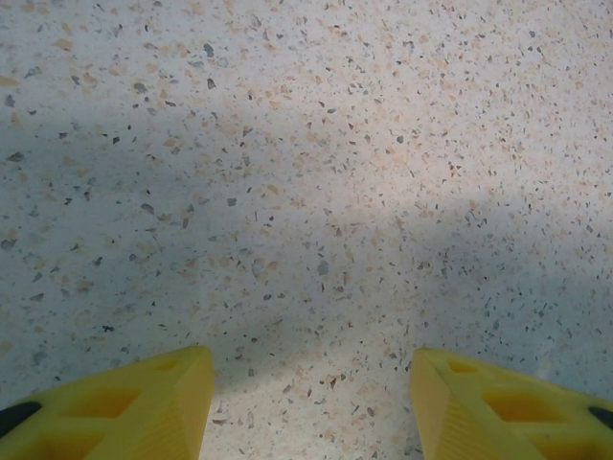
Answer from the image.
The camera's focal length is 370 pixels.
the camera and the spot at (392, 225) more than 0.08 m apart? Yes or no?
yes
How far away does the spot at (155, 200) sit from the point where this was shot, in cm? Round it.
11 cm or so.
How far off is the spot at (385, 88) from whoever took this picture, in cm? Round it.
Roughly 15 cm from the viewpoint.
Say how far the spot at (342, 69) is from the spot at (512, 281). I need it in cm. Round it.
That's roughly 12 cm.
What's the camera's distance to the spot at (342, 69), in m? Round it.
The depth is 0.14 m.
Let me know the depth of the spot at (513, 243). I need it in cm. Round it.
Around 17 cm.
